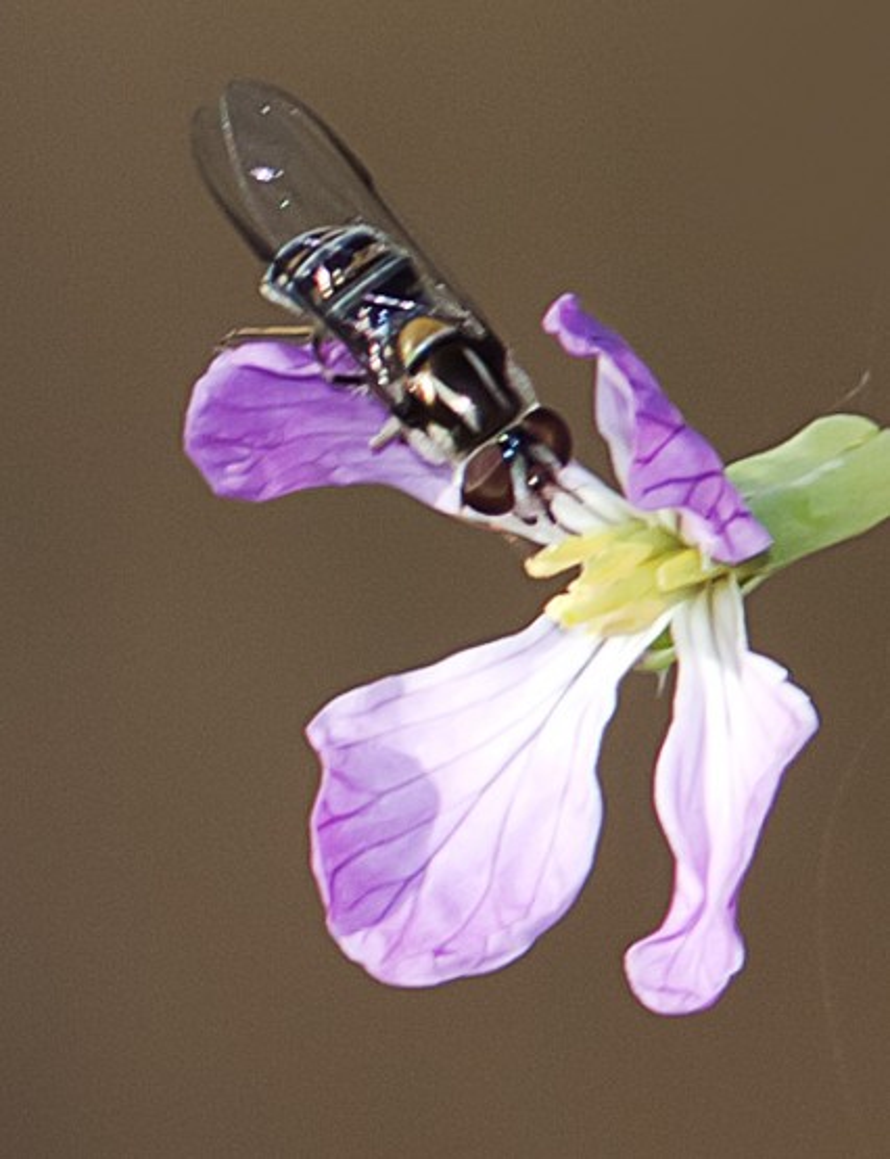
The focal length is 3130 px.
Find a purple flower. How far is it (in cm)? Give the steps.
Location: (537, 698)
Edges: (306, 347), (663, 1011)
Size in pixels = √((663 − 306)² + (1011 − 347)²) = 754 px
Physical size ≈ 1.3 cm
Depth = focal length × physical size ÷ size in pixels = 3130 × 1.3 ÷ 754 = 5.4 cm
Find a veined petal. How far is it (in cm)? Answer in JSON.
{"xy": [713, 796], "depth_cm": 5.2}
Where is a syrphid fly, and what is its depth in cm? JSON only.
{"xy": [377, 299], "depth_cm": 5.5}
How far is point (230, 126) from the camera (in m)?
0.06
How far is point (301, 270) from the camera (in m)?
0.06
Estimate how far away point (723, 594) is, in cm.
5.5
